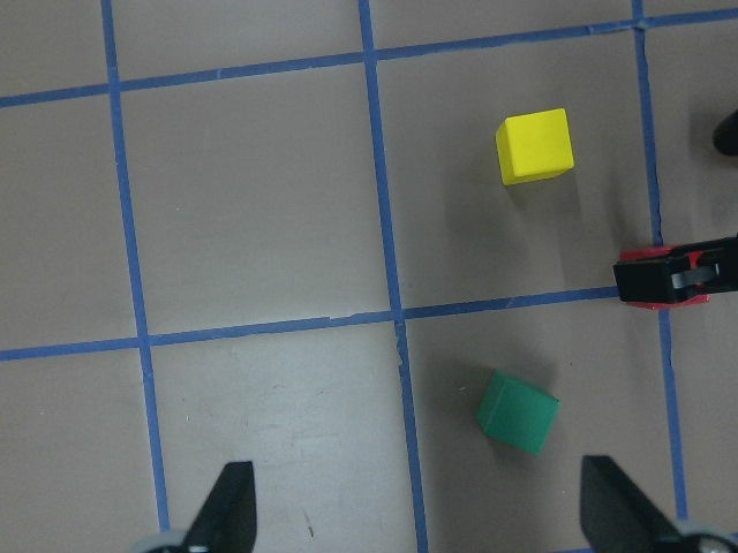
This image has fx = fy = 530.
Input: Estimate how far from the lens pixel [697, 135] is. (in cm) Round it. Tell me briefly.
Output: The z-distance from the camera to pixel [697, 135] is 48 centimetres.
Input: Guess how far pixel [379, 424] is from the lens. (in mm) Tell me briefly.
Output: The z-distance from the camera to pixel [379, 424] is 492 millimetres.
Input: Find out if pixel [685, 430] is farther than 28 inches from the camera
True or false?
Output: False
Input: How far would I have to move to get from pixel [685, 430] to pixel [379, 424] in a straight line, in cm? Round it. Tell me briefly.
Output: The estimated distance from pixel [379, 424] to pixel [685, 430] is 28 centimetres.
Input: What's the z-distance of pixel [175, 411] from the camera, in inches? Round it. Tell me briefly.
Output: The camera is separated from pixel [175, 411] by 20 inches.
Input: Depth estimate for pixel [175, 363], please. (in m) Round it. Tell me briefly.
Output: The camera is separated from pixel [175, 363] by 0.50 metres.
